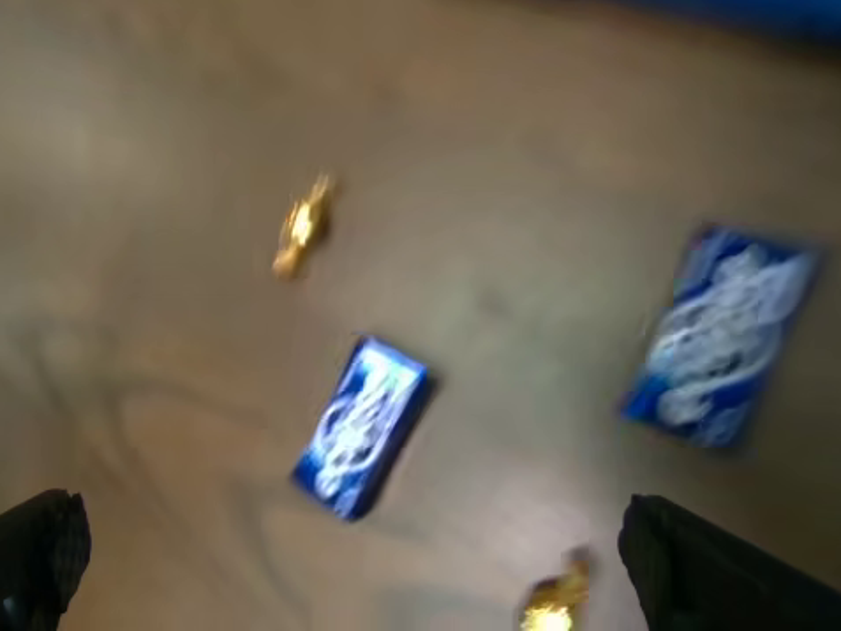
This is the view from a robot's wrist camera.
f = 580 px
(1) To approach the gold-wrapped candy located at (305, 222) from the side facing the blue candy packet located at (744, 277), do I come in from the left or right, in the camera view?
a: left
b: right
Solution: b
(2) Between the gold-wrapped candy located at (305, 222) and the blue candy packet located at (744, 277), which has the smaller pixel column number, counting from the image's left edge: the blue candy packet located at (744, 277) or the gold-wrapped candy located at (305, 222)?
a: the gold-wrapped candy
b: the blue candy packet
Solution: a
